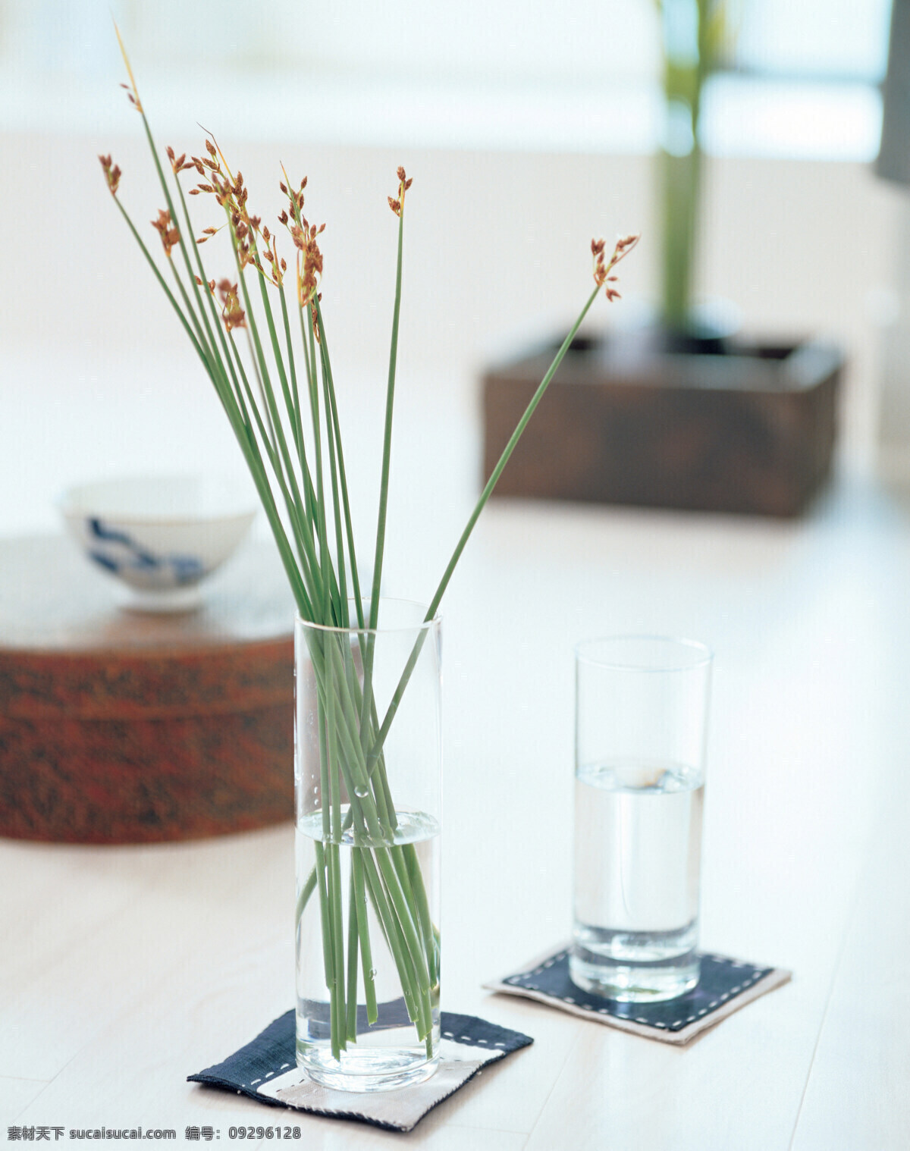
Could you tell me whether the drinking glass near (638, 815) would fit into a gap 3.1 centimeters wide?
no
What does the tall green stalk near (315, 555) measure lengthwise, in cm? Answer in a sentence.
Tip to tip, the tall green stalk near (315, 555) measures about 41 centimeters.
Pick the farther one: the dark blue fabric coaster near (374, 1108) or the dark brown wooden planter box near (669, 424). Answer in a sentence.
Comparing the dark brown wooden planter box near (669, 424) and the dark blue fabric coaster near (374, 1108), the more distant object is the dark brown wooden planter box.
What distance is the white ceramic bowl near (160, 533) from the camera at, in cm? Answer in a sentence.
From the viewpoint of this photo, the white ceramic bowl near (160, 533) is 135 centimeters away.
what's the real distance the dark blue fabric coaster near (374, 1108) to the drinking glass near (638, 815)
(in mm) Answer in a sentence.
The dark blue fabric coaster near (374, 1108) and the drinking glass near (638, 815) sit about 178 millimeters from each other.
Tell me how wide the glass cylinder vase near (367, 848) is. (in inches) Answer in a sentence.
The glass cylinder vase near (367, 848) has a width of 2 inches.
